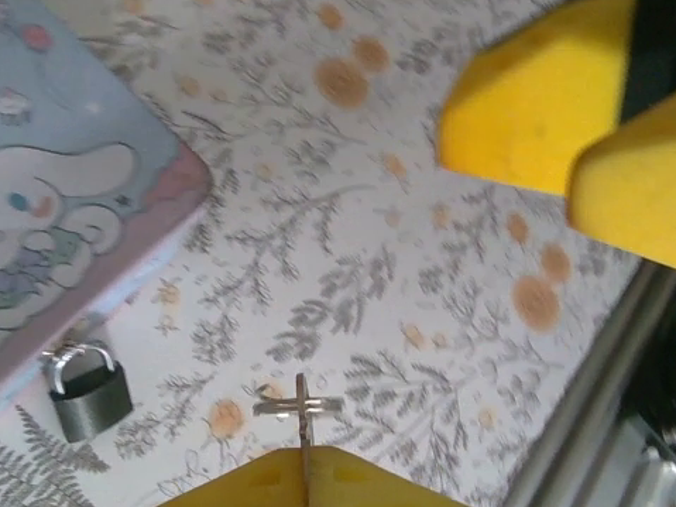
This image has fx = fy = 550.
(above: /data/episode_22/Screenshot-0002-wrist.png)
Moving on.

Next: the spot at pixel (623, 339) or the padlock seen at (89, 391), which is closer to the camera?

the padlock seen at (89, 391)

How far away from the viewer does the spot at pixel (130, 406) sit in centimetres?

about 24.3 centimetres

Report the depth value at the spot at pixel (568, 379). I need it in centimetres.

about 37.8 centimetres

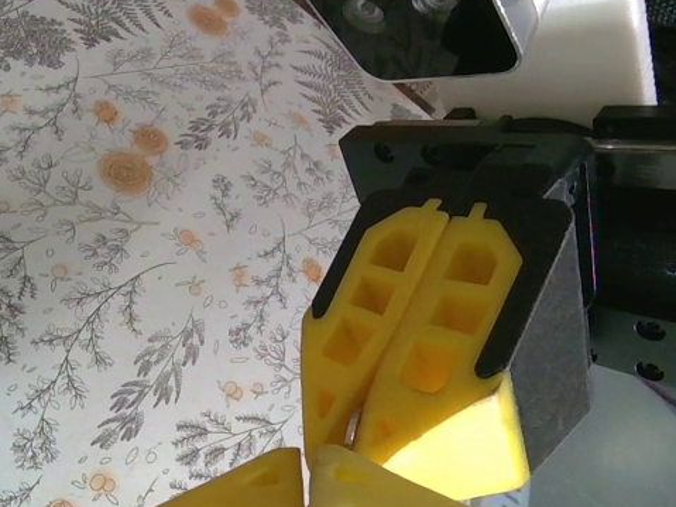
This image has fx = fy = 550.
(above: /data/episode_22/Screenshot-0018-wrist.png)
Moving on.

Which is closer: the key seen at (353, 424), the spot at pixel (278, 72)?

the key seen at (353, 424)

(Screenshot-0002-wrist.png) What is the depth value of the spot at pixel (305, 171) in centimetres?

about 34.3 centimetres

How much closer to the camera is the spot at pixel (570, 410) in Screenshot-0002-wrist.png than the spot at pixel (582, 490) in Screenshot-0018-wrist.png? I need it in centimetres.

12.7 centimetres

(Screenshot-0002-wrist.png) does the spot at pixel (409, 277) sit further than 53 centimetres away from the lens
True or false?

false

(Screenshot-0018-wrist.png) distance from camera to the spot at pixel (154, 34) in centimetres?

about 48.4 centimetres

